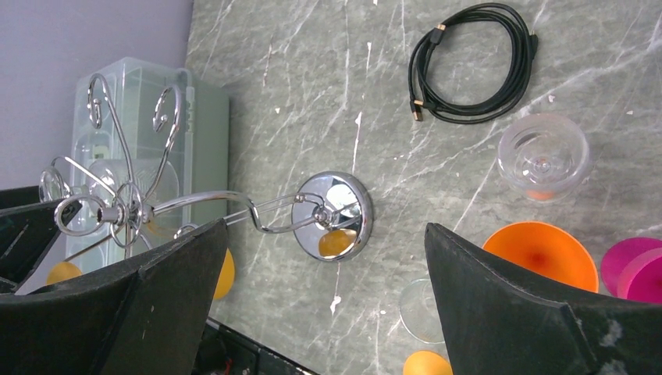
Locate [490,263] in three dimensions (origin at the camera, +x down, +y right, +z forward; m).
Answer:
(0.022, 0.043, 0.095)

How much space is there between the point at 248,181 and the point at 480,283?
61.5 centimetres

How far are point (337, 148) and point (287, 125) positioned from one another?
120 mm

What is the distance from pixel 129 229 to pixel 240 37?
55.1 centimetres

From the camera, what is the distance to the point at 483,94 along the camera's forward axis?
0.445m

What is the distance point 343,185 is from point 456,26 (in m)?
0.278

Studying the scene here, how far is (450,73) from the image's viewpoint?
0.471 metres

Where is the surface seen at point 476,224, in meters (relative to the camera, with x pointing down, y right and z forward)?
(0.050, 0.181, 0.439)

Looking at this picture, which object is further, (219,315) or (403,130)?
(219,315)

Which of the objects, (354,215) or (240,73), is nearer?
(354,215)

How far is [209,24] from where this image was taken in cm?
77.0

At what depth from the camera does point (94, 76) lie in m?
0.575

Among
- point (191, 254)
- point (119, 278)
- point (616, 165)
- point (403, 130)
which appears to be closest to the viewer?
point (119, 278)

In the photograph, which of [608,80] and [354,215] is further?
[354,215]

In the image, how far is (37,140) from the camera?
0.615m

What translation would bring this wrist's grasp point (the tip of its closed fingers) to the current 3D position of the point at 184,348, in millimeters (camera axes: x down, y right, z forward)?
(34, -44, -40)

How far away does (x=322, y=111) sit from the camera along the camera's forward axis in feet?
1.911

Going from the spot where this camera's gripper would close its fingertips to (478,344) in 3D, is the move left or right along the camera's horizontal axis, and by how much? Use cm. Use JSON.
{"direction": "right", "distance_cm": 4.5}

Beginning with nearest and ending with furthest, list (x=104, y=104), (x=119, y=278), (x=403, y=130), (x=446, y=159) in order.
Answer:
(x=119, y=278)
(x=446, y=159)
(x=403, y=130)
(x=104, y=104)

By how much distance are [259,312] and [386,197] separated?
0.332m

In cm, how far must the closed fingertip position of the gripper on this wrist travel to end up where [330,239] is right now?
38.8

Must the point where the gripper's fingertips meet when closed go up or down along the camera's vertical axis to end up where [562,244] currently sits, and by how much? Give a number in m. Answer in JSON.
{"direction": "down", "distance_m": 0.029}

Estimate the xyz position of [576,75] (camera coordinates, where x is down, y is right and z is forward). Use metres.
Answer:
(-0.129, 0.280, 0.392)

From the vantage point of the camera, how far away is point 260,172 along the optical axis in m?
0.652

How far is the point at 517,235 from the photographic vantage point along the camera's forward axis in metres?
0.290

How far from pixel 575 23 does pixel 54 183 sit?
59.6 centimetres

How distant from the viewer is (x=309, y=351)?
22.17 inches
